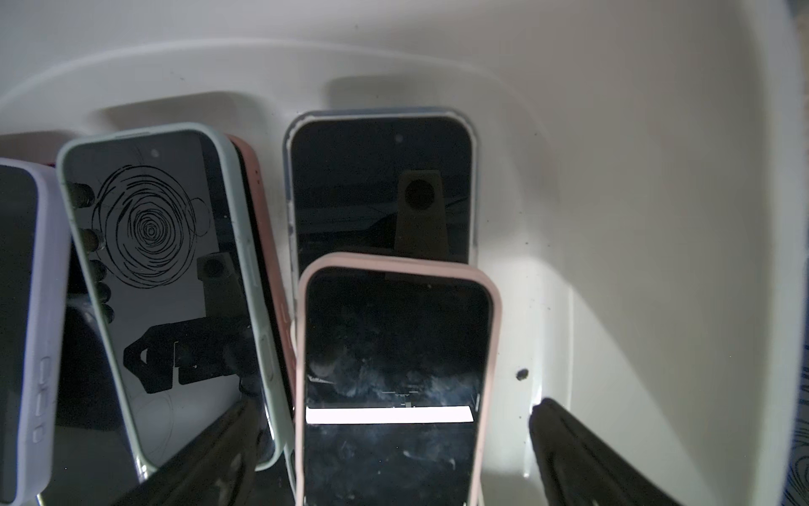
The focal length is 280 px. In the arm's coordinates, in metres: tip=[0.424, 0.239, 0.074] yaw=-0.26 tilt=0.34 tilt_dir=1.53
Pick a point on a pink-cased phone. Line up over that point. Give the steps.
Pink-cased phone: at (394, 373)
Going straight down, the gripper lands at: (401, 389)
Gap right in the image: about -0.004 m
Gap up in the image: about 0.006 m
Image right, in the arm's axes = (cos(yaw), sin(yaw)) = (cos(-0.26), sin(-0.26)) = (0.966, -0.257)
Image up, in the arm's axes = (-sin(yaw), cos(yaw)) = (0.257, 0.966)
Move = gap right * image right + gap up * image up = -0.004 * (0.966, -0.257) + 0.006 * (0.257, 0.966) = (-0.002, 0.007) m
New position = tip + move = (0.424, 0.239) + (-0.002, 0.007) = (0.422, 0.246) m
Length of the move = sqrt((-0.002)^2 + 0.007^2) = 0.007 m
Already lined up (within 0.02 m)? 0.007 < 0.02, so yes
